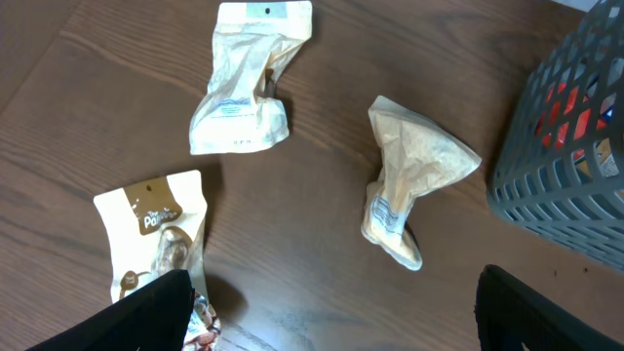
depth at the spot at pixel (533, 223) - 13.2 inches
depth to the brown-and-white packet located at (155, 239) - 15.3 inches
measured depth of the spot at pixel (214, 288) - 15.3 inches
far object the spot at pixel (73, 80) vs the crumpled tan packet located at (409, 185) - the spot at pixel (73, 80)
